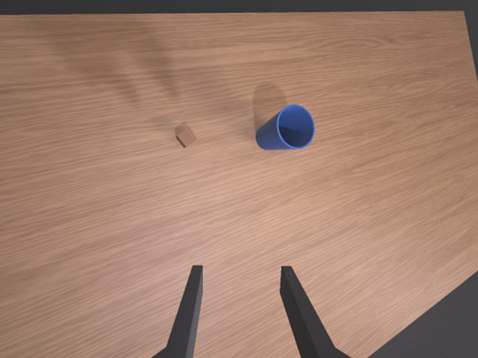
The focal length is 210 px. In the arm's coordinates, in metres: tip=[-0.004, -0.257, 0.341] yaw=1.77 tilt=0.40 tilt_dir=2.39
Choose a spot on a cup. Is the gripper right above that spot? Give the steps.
Cup: pixel (289, 128)
Going straight down, the gripper lands at: (182, 212)
Offset right in the image ~ 0.211 m
Offset up in the image ~ 0.171 m
Image right, in the arm's axes = (cos(yaw), sin(yaw)) = (cos(1.77), sin(1.77)) = (-0.198, 0.980)
Image up, in the arm's axes = (-sin(yaw), cos(yaw)) = (-0.980, -0.198)
Move = offset right * image right + offset up * image up = 0.211 * (-0.198, 0.980) + 0.171 * (-0.980, -0.198) = (-0.209, 0.173) m
New position = tip + move = (-0.004, -0.257) + (-0.209, 0.173) = (-0.213, -0.084) m
Distance to move = sqrt((-0.209)**2 + 0.173**2) = 0.271 m
Lined up (within 0.02 m)? 0.271 >= 0.02, so no
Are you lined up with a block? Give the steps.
Block: pixel (186, 138)
Going straight down, the gripper lands at: (182, 212)
Offset right in the image ~ 0.002 m
Offset up in the image ~ 0.139 m
Image right, in the arm's axes = (cos(yaw), sin(yaw)) = (cos(1.77), sin(1.77)) = (-0.198, 0.980)
Image up, in the arm's axes = (-sin(yaw), cos(yaw)) = (-0.980, -0.198)
Move = offset right * image right + offset up * image up = 0.002 * (-0.198, 0.980) + 0.139 * (-0.980, -0.198) = (-0.137, -0.026) m
New position = tip + move = (-0.004, -0.257) + (-0.137, -0.026) = (-0.141, -0.283) m
Distance to move = sqrt((-0.137)**2 + (-0.026)**2) = 0.139 m
Lined up (within 0.02 m)? 0.139 >= 0.02, so no
